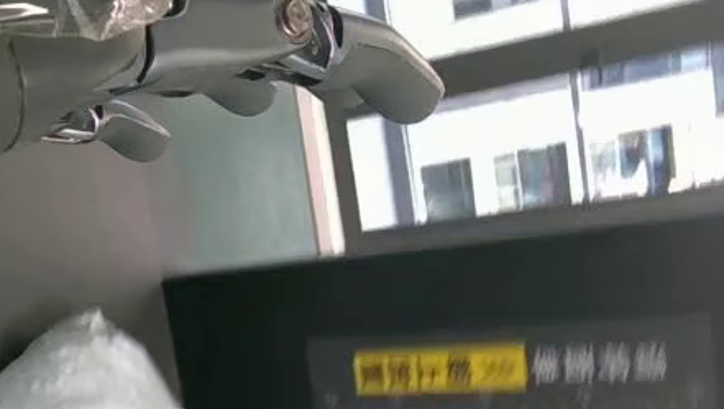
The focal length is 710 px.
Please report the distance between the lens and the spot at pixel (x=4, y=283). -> Measured from the camera, the spot at pixel (x=4, y=283) is 299mm away.
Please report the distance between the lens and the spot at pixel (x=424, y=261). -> Measured from the camera, the spot at pixel (x=424, y=261) is 382mm away.
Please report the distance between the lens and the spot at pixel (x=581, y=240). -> Measured from the camera, the spot at pixel (x=581, y=240) is 362mm away.
